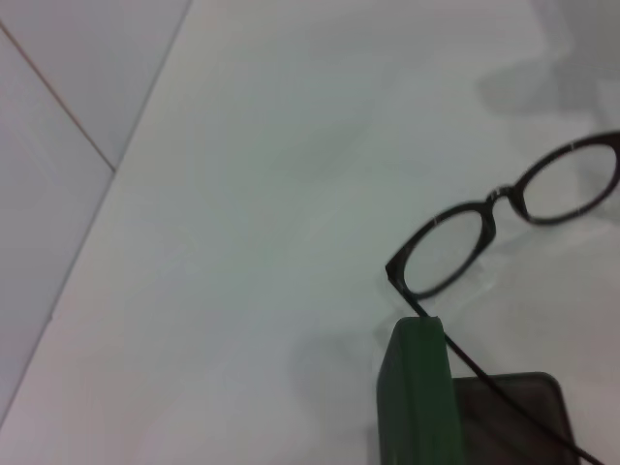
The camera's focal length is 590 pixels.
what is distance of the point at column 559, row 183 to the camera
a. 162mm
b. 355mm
b
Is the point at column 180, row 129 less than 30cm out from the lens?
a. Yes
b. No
b
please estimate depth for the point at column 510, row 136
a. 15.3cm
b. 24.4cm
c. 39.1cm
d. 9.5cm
c
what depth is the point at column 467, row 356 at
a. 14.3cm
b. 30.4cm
b
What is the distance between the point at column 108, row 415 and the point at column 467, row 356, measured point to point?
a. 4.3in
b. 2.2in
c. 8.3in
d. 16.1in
c
